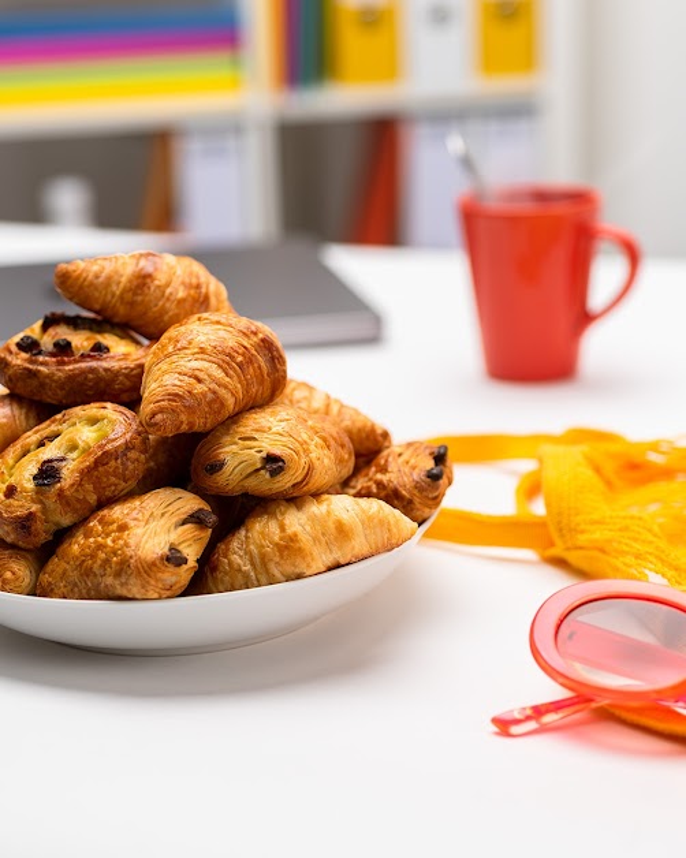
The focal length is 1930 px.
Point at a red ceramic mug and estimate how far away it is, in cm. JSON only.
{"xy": [537, 275], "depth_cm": 108.4}
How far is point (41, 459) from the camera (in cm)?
75.5
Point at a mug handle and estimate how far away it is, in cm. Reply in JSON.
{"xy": [630, 257], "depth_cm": 110.3}
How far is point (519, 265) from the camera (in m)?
1.083
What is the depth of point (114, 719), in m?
0.735
